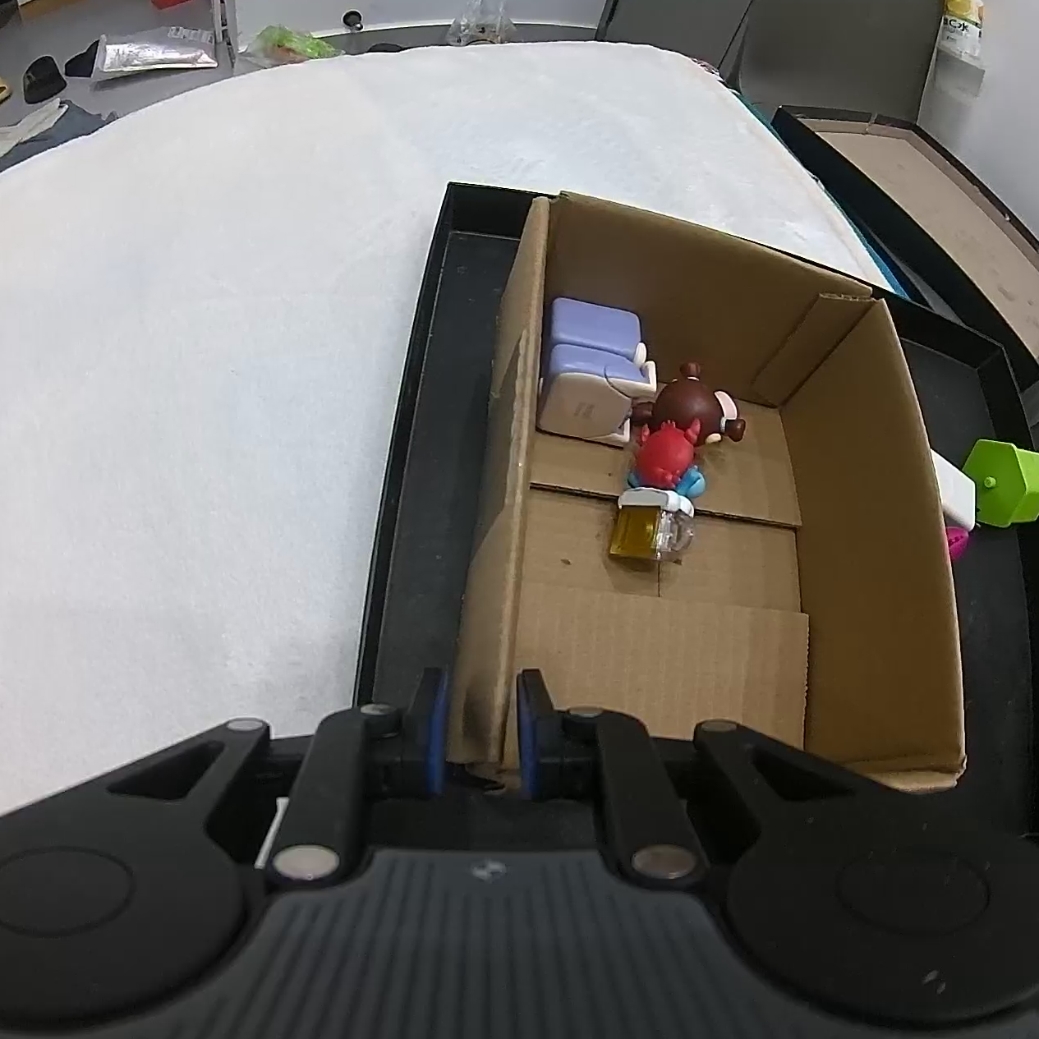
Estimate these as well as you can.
Side to side, the width of the red toy seen at <663, 459> is about 2.3 cm.
The camera sees the black tray seen at <954, 392> at a depth of 34.6 cm.
The distance from the camera to the red toy seen at <663, 459> is 24.3 cm.
